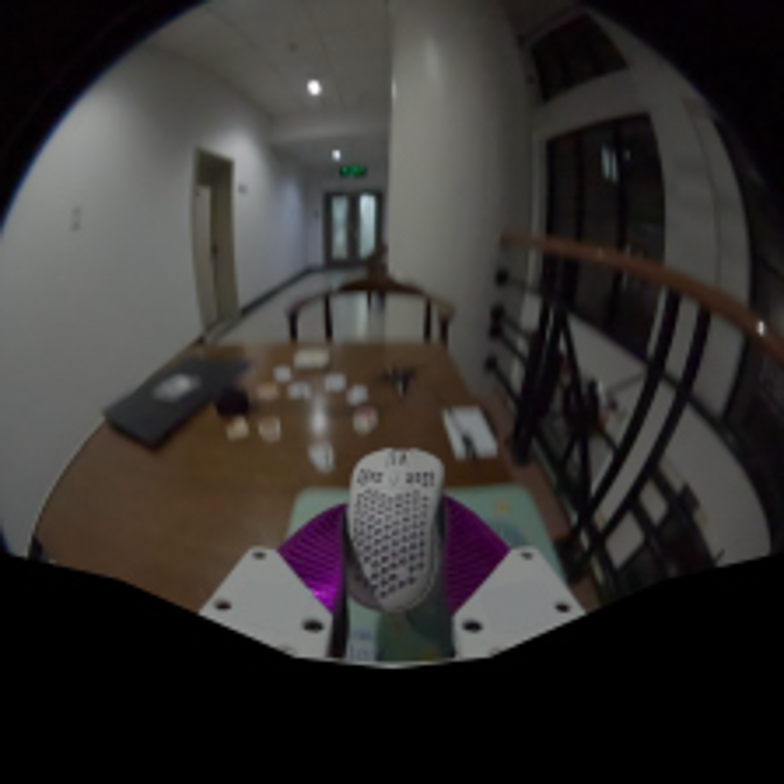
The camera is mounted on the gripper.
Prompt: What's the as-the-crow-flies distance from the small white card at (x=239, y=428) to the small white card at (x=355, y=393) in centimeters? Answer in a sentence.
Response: The direct distance between the small white card at (x=239, y=428) and the small white card at (x=355, y=393) works out to 20.2 cm.

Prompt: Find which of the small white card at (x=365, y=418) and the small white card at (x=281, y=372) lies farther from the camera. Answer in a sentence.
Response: Given the small white card at (x=365, y=418) and the small white card at (x=281, y=372), the farther one from the lens is the small white card at (x=281, y=372).

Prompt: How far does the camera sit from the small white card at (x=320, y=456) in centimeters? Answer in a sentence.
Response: The distance between the lens and the small white card at (x=320, y=456) is 38.1 cm.

